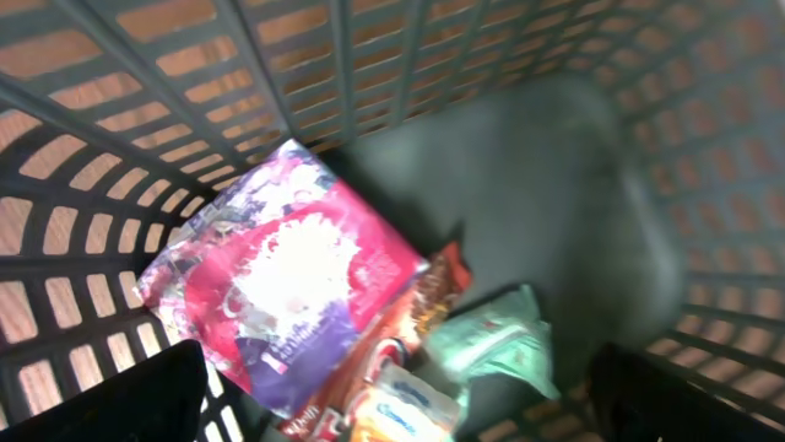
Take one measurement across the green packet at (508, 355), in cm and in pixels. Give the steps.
Real size ≈ 7.2 cm
Endpoints: (453, 382), (548, 337)
Size in the image = √((548 − 453)² + (382 − 337)²) = 105 px
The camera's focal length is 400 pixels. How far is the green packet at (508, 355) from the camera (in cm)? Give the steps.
Distance = focal length × real size ÷ size in the image = 400 × 7.2 ÷ 105 = 27.4 cm
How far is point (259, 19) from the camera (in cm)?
13.9
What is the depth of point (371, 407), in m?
0.238
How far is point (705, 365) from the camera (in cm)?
26.4
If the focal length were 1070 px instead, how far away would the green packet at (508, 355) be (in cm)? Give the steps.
Distance = focal length × real size ÷ size in the image = 1070 × 7.2 ÷ 105 = 73.4 cm
